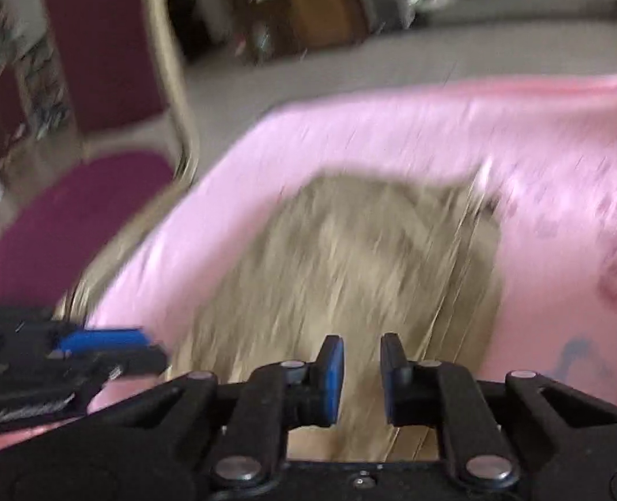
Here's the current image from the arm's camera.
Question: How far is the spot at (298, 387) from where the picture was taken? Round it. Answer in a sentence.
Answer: The camera is 10 cm from the spot at (298, 387).

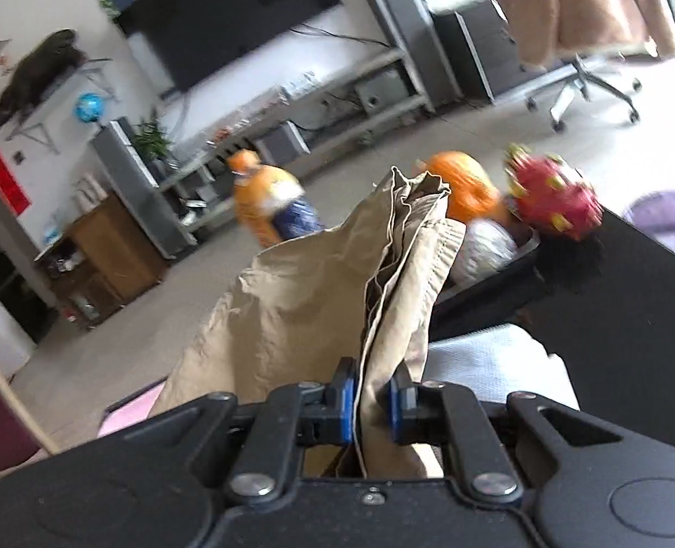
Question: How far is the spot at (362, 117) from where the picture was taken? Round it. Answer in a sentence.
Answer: The camera is 221 cm from the spot at (362, 117).

